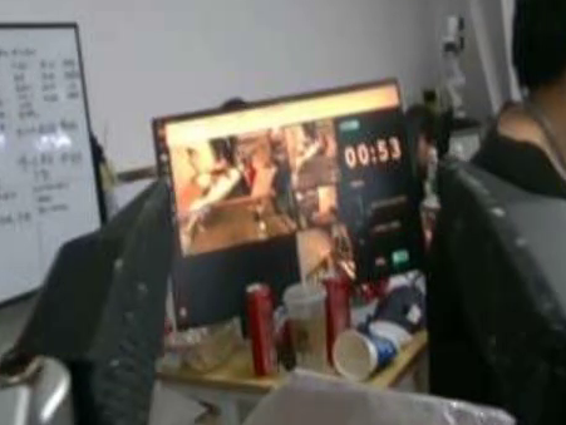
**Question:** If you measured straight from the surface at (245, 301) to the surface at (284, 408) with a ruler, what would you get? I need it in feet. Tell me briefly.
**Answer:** Around 3.2ft.

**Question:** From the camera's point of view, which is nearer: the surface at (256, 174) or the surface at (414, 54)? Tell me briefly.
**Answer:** The surface at (256, 174), it seems.

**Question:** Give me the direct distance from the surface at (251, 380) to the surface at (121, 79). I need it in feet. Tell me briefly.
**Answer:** Just about 6.5ft.

